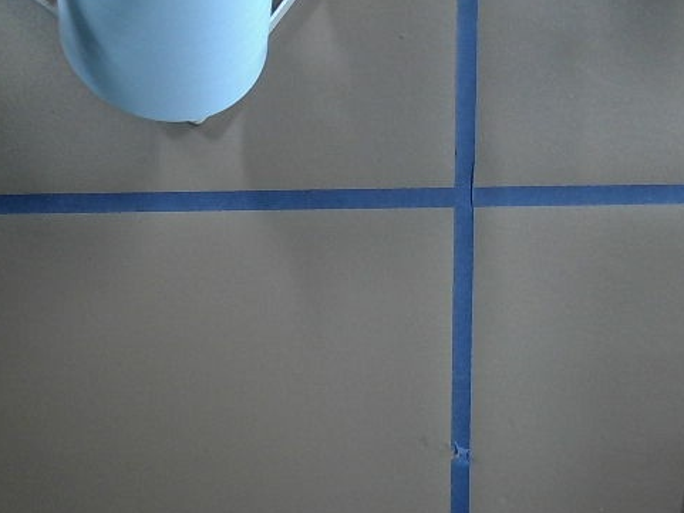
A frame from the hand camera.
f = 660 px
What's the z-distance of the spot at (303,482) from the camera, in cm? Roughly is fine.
35 cm
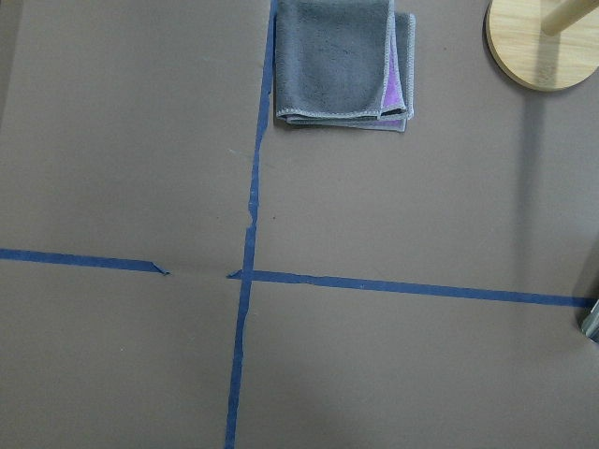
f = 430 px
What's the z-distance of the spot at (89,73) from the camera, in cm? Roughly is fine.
41 cm
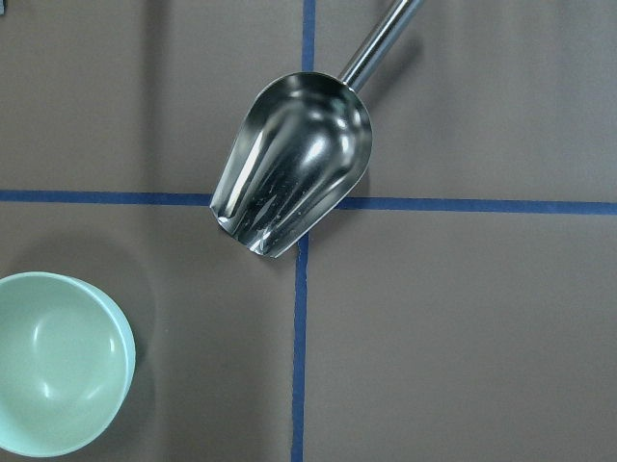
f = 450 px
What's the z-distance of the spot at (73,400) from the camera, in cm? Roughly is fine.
37 cm
